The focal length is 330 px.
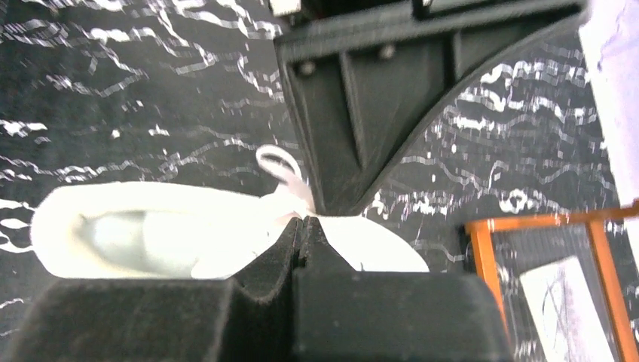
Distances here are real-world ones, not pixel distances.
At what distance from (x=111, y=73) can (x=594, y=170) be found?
581 mm

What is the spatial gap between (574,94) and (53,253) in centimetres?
59.9

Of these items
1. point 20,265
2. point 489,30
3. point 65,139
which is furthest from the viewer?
point 65,139

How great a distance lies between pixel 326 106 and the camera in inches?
5.08

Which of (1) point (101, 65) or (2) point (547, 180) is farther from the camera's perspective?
(2) point (547, 180)

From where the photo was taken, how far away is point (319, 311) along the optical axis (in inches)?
1.23

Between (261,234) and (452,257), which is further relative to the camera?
(452,257)

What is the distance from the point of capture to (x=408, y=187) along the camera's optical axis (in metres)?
0.350

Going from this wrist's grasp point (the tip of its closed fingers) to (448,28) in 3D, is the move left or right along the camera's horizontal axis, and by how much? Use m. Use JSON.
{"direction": "right", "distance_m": 0.048}

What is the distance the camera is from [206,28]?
0.328 m

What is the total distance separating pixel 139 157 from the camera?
0.930 ft

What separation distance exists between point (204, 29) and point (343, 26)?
272 millimetres

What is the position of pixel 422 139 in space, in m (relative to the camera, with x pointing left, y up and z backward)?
(-0.115, 0.050, -0.369)

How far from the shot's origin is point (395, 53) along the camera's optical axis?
0.118 metres

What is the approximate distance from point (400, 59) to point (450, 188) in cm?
27.7

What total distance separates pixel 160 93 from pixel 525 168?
420 mm

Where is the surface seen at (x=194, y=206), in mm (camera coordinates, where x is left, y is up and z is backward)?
(79, -14, -204)

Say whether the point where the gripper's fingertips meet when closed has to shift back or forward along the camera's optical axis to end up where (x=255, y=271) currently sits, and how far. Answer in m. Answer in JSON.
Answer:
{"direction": "back", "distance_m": 0.068}

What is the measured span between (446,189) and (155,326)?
367mm

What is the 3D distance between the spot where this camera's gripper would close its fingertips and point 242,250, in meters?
0.060

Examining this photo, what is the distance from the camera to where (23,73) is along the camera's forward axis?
27.4cm

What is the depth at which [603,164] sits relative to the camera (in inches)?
17.40

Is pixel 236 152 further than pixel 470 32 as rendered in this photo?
Yes

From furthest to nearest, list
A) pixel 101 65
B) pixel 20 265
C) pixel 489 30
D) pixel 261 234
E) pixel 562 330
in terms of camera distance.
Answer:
1. pixel 562 330
2. pixel 101 65
3. pixel 20 265
4. pixel 261 234
5. pixel 489 30

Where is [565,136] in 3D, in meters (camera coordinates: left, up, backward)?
(-0.330, 0.065, -0.434)

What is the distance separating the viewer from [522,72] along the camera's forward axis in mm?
440

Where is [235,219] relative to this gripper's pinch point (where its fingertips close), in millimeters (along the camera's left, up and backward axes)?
(43, -3, -47)
